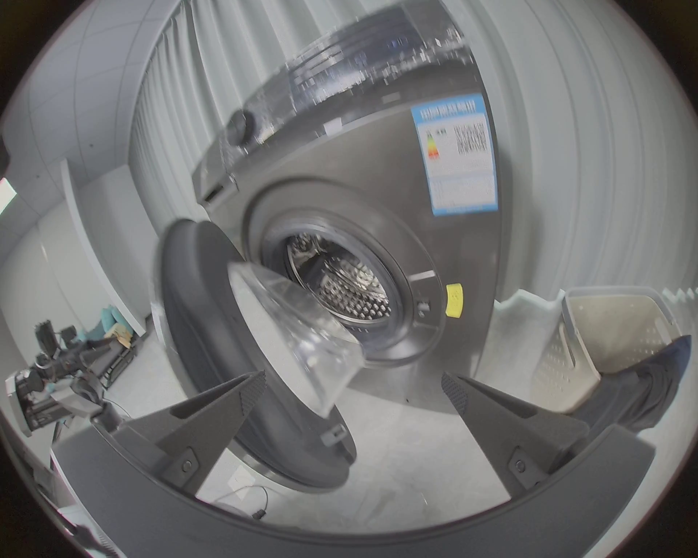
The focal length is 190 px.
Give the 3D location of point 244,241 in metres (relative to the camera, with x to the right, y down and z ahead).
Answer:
(-0.239, -0.084, 0.393)

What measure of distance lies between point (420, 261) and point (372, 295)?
1.273 feet

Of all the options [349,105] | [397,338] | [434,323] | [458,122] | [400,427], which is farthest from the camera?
[400,427]

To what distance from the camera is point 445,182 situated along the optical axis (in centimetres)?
16.0

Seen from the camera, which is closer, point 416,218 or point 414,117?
point 414,117

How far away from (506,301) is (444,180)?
2.799 ft

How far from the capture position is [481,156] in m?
0.13

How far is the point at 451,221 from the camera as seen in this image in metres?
0.18

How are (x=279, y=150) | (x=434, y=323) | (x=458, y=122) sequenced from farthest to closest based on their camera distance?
1. (x=434, y=323)
2. (x=279, y=150)
3. (x=458, y=122)

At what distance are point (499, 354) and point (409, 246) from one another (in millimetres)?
657

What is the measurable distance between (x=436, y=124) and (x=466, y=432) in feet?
2.26

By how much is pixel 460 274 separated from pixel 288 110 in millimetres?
283

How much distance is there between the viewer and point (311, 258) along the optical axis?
67.3 cm

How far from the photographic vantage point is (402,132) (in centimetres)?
14.9

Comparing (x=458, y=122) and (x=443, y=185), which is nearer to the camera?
(x=458, y=122)

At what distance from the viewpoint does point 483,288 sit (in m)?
0.20

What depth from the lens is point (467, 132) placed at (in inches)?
4.87

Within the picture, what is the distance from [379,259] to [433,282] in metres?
0.08

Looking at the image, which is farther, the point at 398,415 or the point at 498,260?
the point at 398,415

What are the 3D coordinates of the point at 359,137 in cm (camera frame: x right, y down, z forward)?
(1.0, -14.6, 16.9)

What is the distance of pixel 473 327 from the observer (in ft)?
0.78

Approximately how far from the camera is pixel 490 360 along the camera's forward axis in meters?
0.55

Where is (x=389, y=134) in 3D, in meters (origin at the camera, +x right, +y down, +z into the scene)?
(0.039, -0.141, 0.155)
